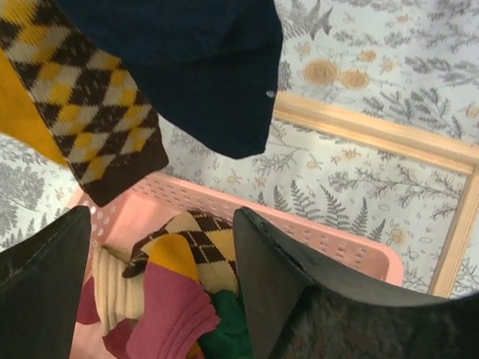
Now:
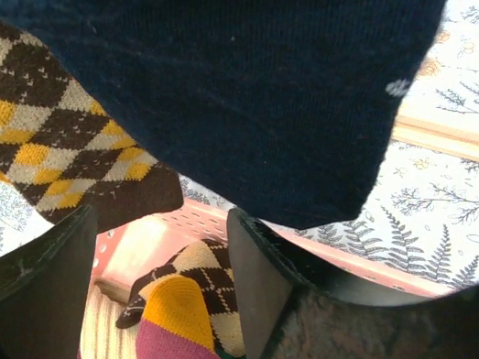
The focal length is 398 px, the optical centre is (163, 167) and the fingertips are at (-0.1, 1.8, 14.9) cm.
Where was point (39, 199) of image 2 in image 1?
[83, 174]
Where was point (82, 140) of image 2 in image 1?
[112, 125]
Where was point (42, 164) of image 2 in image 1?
[89, 146]
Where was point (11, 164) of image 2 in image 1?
[71, 149]
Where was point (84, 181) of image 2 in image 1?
[109, 157]
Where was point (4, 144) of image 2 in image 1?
[69, 136]
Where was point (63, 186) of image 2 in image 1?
[97, 162]
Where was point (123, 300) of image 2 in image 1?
[125, 259]
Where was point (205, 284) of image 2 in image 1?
[191, 242]
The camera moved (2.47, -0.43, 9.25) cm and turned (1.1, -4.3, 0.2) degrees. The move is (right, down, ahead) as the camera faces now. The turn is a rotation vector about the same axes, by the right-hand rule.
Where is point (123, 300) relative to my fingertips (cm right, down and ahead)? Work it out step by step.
Same point in image 1: (125, 259)
Lens distortion: small
Without the rotation = (125, 259) rotated by (-1.1, 4.3, -0.2) degrees = (155, 267)
Shift in y = 267 − 300 = -33 px
Pixels from centre = 267 − 167 = 100 px
Depth = (focal length × move down − pixels from centre × move ahead) / shift = (398 × (-0.43) − 100 × 9.25) / (-33) = (-171.14 − 925) / (-33) = -1096.14 / (-33) = 33.2 cm
Right of the camera = (x − centre x) × depth / focal length = (123 − 163) × 33.2 / 398 = -3.3 cm
Down from the camera = (y − centre y) × depth / focal length = (300 − 167) × 33.2 / 398 = 11.1 cm
Offset = (right, down, depth) − fingertips = (-3.3, 11.1, 33.2) − (-0.1, 1.8, 14.9) = (-3.2, 9.3, 18.3) cm
Between the fingers? no
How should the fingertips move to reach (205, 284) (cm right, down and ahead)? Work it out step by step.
Same point in image 1: (191, 242)
Lens distortion: small
Without the rotation = (191, 242) rotated by (-1.1, 4.3, -0.2) degrees = (222, 250)
Shift in y = 250 − 284 = -34 px
Pixels from centre = 250 − 167 = 83 px
Depth = (focal length × move down − pixels from centre × move ahead) / shift = (398 × (-0.43) − 83 × 9.25) / (-34) = (-171.14 − 767.75) / (-34) = -938.89 / (-34) = 27.6 cm
Right of the camera = (x − centre x) × depth / focal length = (205 − 163) × 27.6 / 398 = 2.9 cm
Down from the camera = (y − centre y) × depth / focal length = (284 − 167) × 27.6 / 398 = 8.1 cm
Offset = (right, down, depth) − fingertips = (2.9, 8.1, 27.6) − (-0.1, 1.8, 14.9) = (3.0, 6.3, 12.7) cm
Between the fingers? no
